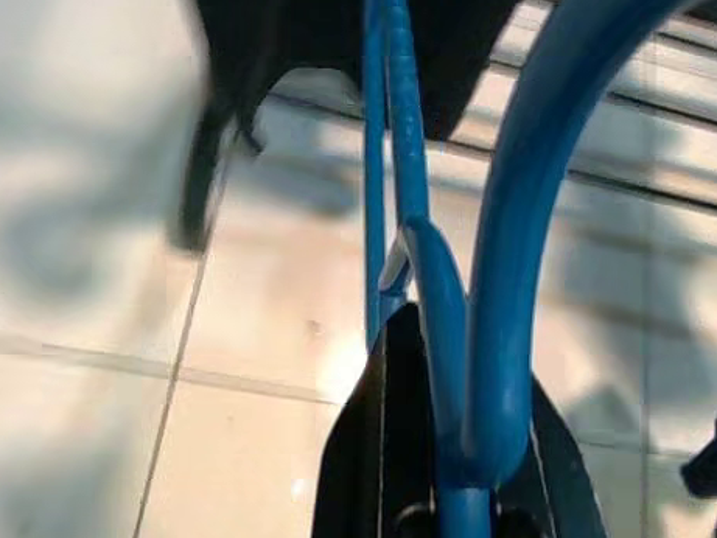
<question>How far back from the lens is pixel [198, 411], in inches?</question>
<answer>26.6</answer>
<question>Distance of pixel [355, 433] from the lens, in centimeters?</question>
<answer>7.6</answer>
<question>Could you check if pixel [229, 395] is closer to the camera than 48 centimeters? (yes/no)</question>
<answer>No.</answer>
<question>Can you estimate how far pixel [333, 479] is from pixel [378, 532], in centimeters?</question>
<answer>1.0</answer>
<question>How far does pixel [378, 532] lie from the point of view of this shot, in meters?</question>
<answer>0.066</answer>
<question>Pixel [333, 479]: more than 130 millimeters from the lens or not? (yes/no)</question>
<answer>No.</answer>
